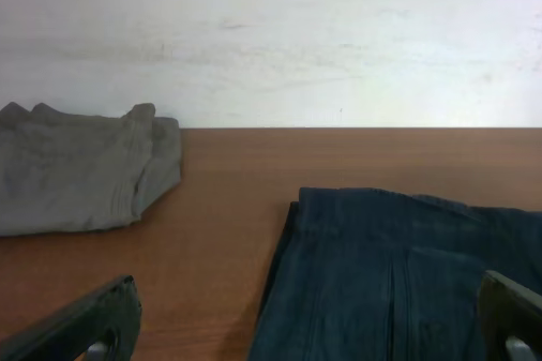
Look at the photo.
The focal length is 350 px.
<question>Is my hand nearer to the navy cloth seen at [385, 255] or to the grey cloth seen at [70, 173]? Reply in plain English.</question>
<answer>The nearer one: the navy cloth.</answer>
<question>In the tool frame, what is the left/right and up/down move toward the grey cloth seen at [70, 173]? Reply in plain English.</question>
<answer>Shift 11.4 inches to the left and 4.5 inches down.</answer>
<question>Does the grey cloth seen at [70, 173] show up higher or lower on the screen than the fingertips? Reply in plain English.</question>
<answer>In the picture, the grey cloth seen at [70, 173] appears higher than the fingertips.</answer>
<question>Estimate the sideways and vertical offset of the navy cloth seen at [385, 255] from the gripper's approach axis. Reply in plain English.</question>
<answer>The in-plane displacement from the gripper axis to the navy cloth seen at [385, 255] amounts to 3.0 inches to the right and 6.3 inches down.</answer>
